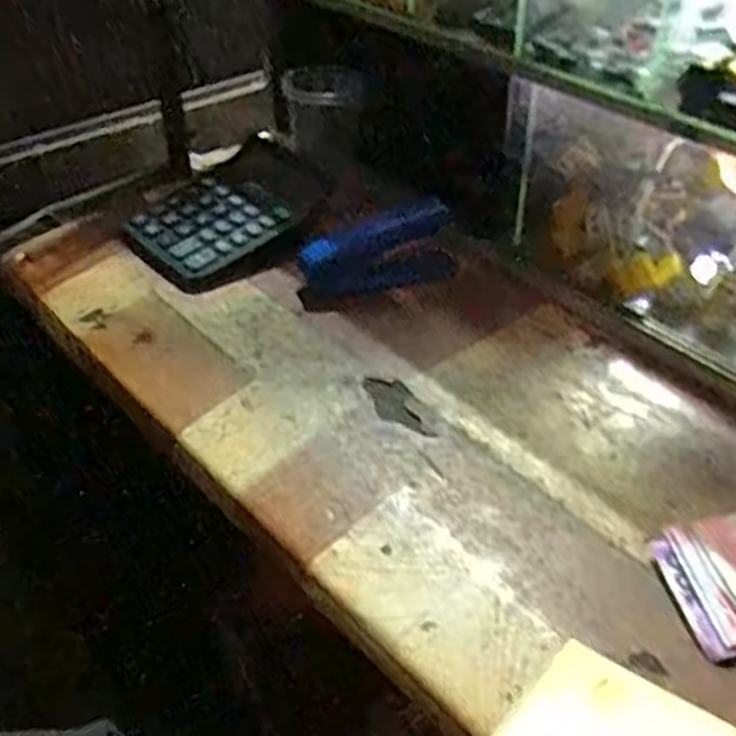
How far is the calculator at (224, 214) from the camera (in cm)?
64.2
